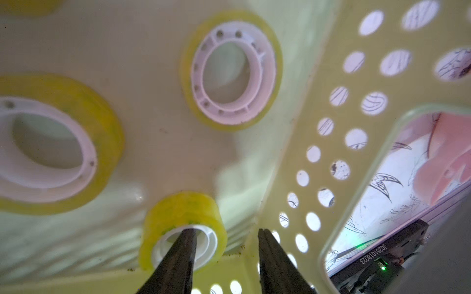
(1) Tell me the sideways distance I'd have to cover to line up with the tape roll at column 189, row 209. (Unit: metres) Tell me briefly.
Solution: Probably 0.022 m left.
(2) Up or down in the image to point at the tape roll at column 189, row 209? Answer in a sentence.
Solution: The gripper should go up.
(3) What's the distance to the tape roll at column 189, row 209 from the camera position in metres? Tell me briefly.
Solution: Somewhere near 0.088 m.
